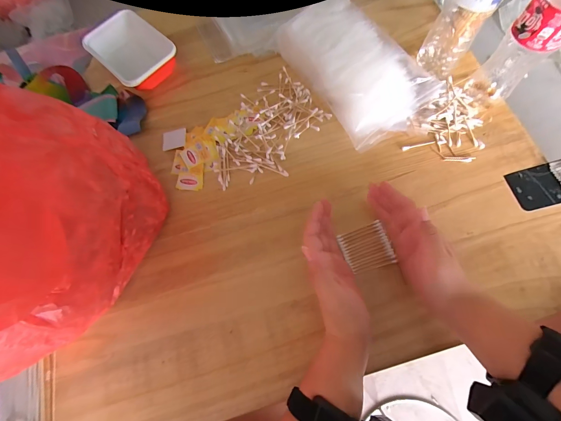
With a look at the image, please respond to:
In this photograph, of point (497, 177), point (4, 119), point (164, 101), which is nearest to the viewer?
point (4, 119)

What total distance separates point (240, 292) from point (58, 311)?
0.20 metres

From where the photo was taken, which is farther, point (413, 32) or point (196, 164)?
point (413, 32)

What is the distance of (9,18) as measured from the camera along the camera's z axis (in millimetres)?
1077

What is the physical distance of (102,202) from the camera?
1.091ft

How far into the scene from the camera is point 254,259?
379 mm

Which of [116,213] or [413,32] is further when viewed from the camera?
[413,32]

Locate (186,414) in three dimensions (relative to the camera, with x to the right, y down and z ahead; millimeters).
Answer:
(-124, 267, 340)

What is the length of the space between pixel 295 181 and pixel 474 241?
0.27 metres

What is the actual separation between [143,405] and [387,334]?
0.34 metres

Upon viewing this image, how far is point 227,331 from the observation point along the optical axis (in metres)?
0.36

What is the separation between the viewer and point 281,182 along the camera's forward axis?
1.358 ft

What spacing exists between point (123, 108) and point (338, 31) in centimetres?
39.3

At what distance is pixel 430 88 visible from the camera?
1.379ft

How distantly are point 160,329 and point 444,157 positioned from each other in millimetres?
496

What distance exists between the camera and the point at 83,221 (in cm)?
30.5

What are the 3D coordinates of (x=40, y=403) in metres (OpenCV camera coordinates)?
(-0.325, 0.261, 0.353)

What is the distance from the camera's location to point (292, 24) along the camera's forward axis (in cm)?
41.6

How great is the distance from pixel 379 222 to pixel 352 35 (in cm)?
29.7

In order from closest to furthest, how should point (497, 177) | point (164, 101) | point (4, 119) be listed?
point (4, 119)
point (497, 177)
point (164, 101)

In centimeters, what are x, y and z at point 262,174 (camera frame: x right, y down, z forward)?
(-2.9, -5.7, 41.9)

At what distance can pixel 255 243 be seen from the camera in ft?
1.26

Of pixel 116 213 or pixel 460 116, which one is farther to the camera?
pixel 460 116
